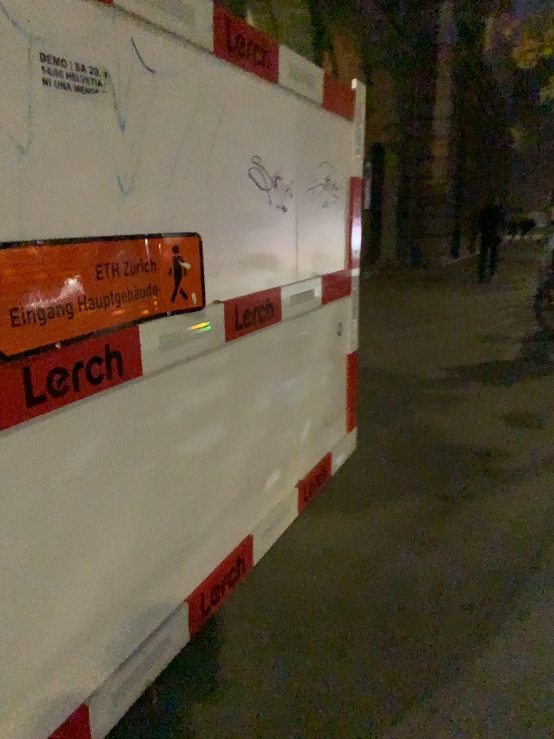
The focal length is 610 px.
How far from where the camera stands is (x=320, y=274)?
10.3ft

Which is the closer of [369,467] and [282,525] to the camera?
[282,525]

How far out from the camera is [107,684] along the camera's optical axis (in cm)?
141

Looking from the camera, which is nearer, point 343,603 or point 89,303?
point 89,303

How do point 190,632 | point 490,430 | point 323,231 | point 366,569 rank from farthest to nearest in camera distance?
point 490,430
point 323,231
point 366,569
point 190,632

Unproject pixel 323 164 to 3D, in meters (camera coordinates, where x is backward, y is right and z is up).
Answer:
(-3.06, 0.24, 0.99)

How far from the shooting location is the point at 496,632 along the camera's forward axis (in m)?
2.16

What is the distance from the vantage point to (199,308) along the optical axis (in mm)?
1981

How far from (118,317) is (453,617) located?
5.33 feet

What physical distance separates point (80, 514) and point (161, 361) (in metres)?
0.53

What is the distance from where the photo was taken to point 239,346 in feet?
7.79

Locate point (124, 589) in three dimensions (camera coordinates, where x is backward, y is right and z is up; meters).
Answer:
(-1.78, -0.44, -0.67)

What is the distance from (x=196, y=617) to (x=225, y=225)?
140 centimetres

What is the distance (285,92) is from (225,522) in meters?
1.76

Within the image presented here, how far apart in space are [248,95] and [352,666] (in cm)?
202

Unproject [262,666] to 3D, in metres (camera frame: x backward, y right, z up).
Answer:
(-1.99, -0.04, -0.99)

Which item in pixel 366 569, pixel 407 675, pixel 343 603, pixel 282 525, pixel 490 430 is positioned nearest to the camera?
pixel 407 675

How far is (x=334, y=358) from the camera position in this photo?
3457mm

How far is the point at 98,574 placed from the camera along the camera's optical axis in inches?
66.0

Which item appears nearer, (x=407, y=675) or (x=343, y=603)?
(x=407, y=675)

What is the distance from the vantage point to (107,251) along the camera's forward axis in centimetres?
158

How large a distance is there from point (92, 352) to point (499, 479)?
2.60 metres

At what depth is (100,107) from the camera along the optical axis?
4.99ft
